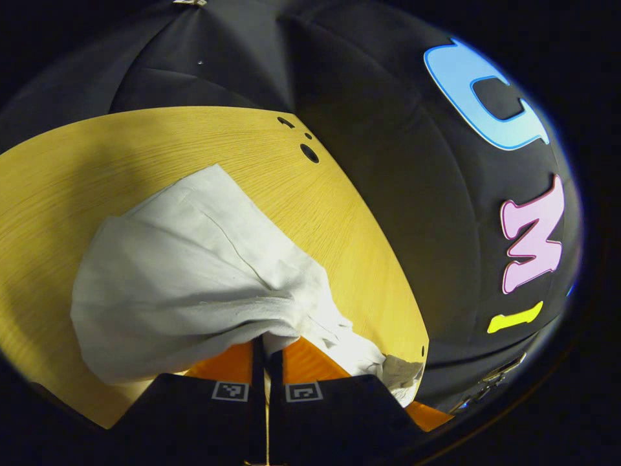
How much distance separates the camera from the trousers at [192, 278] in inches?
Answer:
4.5 in
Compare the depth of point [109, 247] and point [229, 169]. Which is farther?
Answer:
Point [229, 169]
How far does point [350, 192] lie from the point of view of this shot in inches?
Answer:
19.9 in
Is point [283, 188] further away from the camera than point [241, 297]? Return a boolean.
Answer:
True
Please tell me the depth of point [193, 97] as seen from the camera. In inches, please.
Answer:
14.0 in
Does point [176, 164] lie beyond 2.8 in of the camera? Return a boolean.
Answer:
True
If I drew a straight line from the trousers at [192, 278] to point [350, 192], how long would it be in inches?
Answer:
17.9 in
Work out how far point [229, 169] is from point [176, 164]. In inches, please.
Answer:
2.5 in
